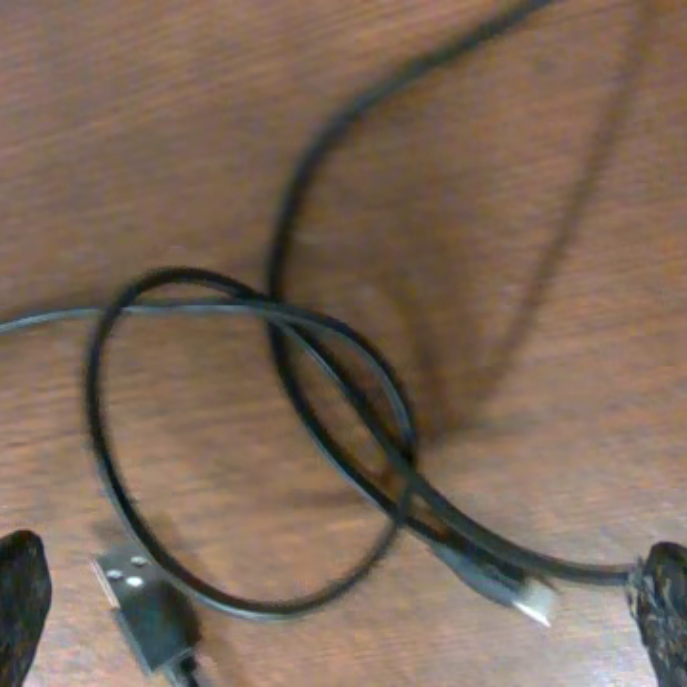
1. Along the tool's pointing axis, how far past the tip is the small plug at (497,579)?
About 3.4 centimeters, forward only.
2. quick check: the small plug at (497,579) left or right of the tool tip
From what I can see, right.
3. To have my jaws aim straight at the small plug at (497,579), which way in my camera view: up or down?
It's down.
